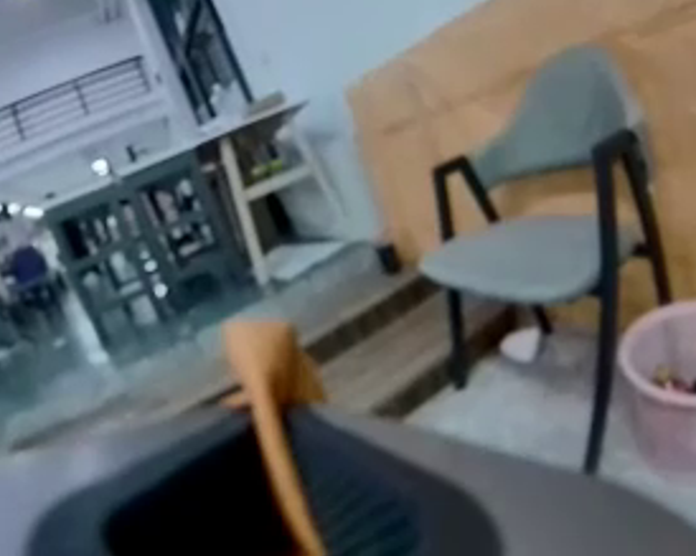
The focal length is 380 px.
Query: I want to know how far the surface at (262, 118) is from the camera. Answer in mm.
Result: It's 1573 mm away.
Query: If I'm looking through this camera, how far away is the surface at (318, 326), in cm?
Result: The surface at (318, 326) sits about 136.7 cm away.
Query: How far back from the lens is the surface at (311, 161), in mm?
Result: Estimated at 1691 mm.
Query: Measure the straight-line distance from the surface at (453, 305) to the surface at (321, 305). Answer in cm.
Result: It's about 60.8 cm.
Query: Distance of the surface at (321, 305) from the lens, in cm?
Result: Somewhere near 151.2 cm.
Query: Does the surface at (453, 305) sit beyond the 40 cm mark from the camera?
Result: Yes.
